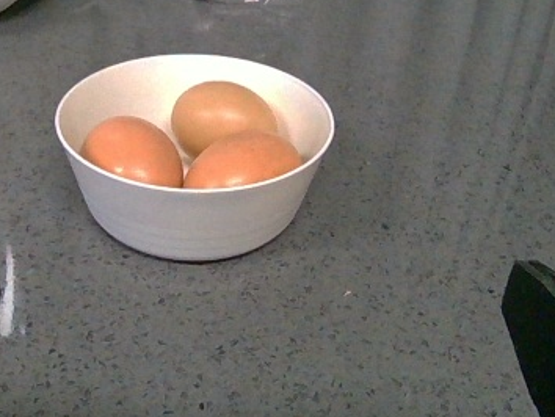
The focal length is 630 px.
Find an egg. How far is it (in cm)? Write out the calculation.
Location: (123, 145)
Edges: (88, 133), (180, 164)
Size in pixels = sqrt((180 - 88)^2 + (164 - 133)^2) = 97 px
Physical size: about 4.2 cm
Distance = focal length * physical size / size in pixels = 630 * 4.2 / 97 = 27.3 cm
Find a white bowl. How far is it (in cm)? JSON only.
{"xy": [168, 223], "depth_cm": 23.4}
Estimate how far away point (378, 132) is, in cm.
35.3
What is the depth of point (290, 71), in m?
0.421
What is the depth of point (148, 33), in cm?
47.5
